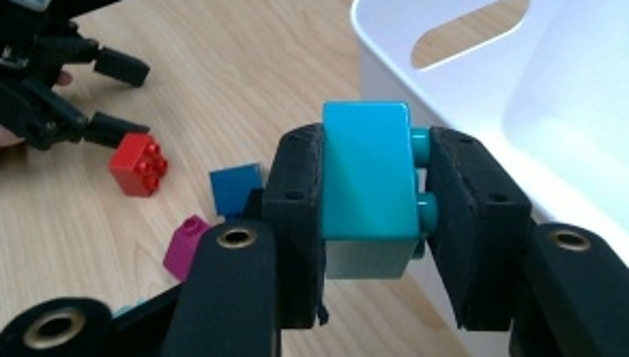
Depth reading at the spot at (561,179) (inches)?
Depth: 11.5 inches.
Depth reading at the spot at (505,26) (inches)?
Depth: 16.2 inches.
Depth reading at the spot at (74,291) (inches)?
Depth: 11.5 inches.
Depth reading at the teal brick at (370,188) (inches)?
Depth: 3.9 inches.
